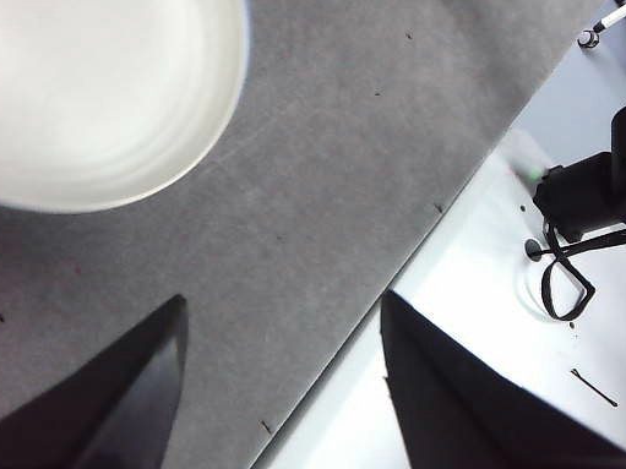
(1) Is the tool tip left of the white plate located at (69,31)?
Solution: No.
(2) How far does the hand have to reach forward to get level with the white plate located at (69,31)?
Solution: Roughly 18.5 centimeters.
